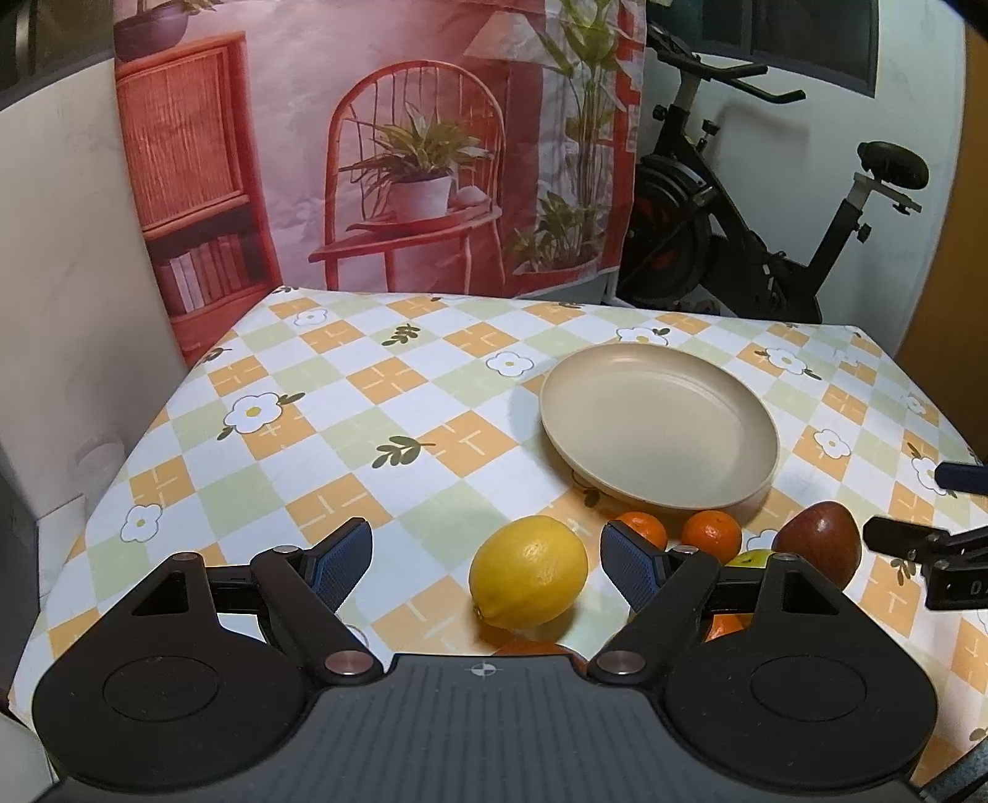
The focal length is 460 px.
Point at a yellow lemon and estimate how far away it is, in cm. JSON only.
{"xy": [528, 572], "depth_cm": 20.9}
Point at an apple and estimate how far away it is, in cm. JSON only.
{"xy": [819, 540], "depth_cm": 20.6}
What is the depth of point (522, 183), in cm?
97.7
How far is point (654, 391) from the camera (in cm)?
38.7
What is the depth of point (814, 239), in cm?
110.0
